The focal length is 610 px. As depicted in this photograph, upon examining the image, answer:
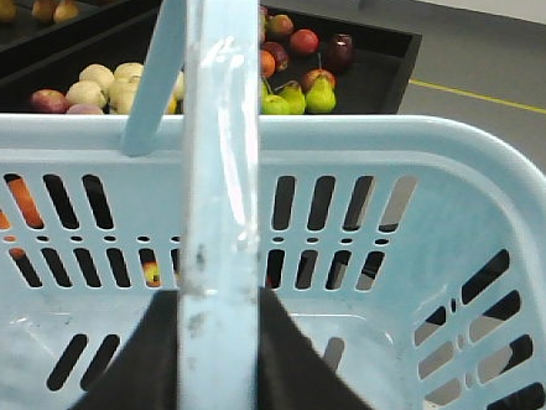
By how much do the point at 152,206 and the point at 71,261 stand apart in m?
0.072

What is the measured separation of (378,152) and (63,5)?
1588 mm

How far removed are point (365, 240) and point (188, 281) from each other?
8.58 inches

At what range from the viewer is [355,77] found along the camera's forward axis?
1.653 meters

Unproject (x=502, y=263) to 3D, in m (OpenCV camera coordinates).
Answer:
(0.089, 0.022, 0.252)

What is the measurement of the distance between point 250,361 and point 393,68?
68.40 inches

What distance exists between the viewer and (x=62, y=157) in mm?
239

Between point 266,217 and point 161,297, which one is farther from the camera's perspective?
point 266,217

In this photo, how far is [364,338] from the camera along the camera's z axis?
1.135 feet

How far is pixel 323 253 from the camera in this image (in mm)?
326

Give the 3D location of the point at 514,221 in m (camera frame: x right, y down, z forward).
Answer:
(0.088, 0.006, 0.236)

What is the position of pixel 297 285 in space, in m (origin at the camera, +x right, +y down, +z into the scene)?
(0.014, 0.046, 0.354)

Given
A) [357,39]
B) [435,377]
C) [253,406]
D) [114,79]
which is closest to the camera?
[253,406]

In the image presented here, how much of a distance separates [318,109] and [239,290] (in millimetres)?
1285

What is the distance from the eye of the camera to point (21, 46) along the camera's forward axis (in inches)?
51.83

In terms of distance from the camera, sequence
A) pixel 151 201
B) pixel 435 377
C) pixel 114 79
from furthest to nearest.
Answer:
pixel 114 79 > pixel 435 377 > pixel 151 201

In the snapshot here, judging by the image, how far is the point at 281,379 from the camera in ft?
0.289

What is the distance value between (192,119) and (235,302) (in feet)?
0.123

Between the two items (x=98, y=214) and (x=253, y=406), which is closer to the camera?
(x=253, y=406)

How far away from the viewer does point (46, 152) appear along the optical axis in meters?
0.239

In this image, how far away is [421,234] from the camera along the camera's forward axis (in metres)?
0.286

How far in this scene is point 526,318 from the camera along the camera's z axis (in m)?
0.230

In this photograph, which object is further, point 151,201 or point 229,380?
point 151,201
